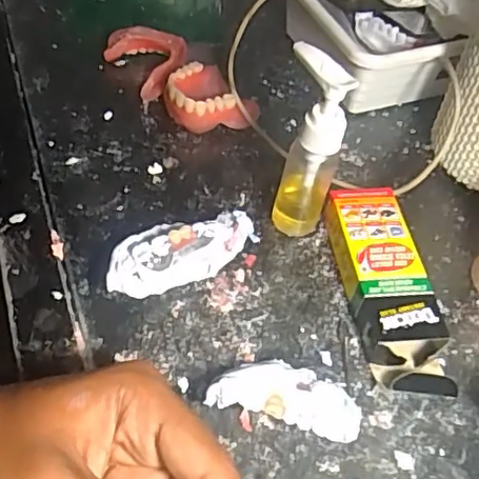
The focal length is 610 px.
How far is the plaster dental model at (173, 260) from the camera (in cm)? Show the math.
Endpoints: (106, 277), (254, 229)
True size ~ 8.7 cm
Apparent size = sqrt((254 - 106)**2 + (277 - 229)**2) = 156 px
Depth = focal length * true size / apparent size = 610 * 8.7 / 156 = 34.0 cm
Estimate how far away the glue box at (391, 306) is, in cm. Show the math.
Endpoints: (354, 189), (424, 393)
True size ~ 12.0 cm
Apparent size = sqrt((424 - 354)**2 + (393 - 189)**2) = 216 px
Depth = focal length * true size / apparent size = 610 * 12.0 / 216 = 33.9 cm
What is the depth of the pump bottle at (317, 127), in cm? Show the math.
Endpoints: (326, 53), (302, 236)
True size ~ 10.4 cm
Apparent size = sqrt((326 - 302)**2 + (236 - 53)**2) = 185 px
Depth = focal length * true size / apparent size = 610 * 10.4 / 185 = 34.3 cm
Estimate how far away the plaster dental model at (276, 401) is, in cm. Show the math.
Endpoints: (207, 387), (360, 430)
True size ~ 7.7 cm
Apparent size = sqrt((360 - 207)**2 + (430 - 387)**2) = 159 px
Depth = focal length * true size / apparent size = 610 * 7.7 / 159 = 29.5 cm
